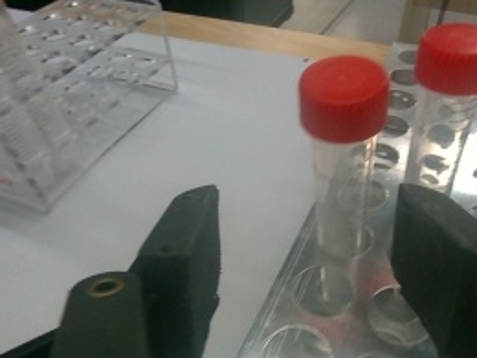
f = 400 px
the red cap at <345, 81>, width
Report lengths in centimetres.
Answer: 1.9 centimetres
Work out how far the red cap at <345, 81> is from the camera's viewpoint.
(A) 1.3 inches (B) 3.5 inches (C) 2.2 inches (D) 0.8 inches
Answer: (B)
